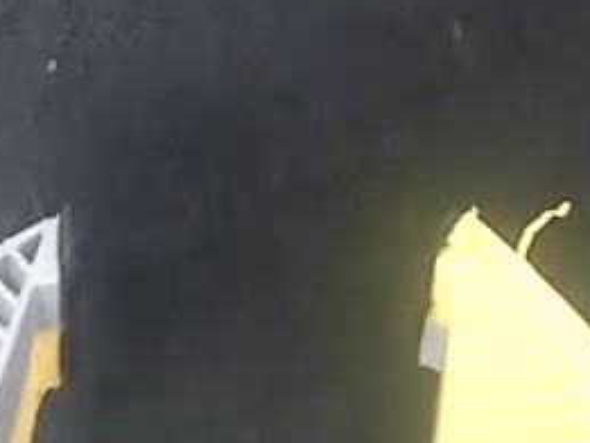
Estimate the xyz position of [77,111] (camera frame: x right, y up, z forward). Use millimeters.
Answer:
(-29, 14, 134)

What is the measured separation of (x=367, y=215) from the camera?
0.485 feet

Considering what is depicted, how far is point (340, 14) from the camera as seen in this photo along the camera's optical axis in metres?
0.14

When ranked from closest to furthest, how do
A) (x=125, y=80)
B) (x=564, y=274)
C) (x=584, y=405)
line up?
(x=584, y=405), (x=125, y=80), (x=564, y=274)

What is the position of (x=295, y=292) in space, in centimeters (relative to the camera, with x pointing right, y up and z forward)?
(0.0, -1.0, 14.7)

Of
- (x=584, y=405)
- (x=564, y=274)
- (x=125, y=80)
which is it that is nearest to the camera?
(x=584, y=405)

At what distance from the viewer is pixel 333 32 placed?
5.56 inches

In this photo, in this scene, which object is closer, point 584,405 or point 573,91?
point 584,405

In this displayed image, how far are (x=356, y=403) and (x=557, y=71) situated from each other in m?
0.06

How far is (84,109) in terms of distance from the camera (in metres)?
0.14

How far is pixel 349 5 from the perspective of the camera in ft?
0.46

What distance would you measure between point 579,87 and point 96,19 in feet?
0.23

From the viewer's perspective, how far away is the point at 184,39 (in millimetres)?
136

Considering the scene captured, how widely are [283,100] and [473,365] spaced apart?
5.0 centimetres

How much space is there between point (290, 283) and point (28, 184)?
0.04 m

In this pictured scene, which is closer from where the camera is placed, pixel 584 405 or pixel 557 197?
pixel 584 405

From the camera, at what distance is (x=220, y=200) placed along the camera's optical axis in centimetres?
14.2

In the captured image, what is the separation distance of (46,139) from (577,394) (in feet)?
0.24

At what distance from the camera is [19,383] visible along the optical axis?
104mm

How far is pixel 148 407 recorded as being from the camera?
0.14 metres

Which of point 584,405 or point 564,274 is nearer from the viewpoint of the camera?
point 584,405

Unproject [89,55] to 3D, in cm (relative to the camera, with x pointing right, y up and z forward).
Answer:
(-2.7, 2.2, 13.3)
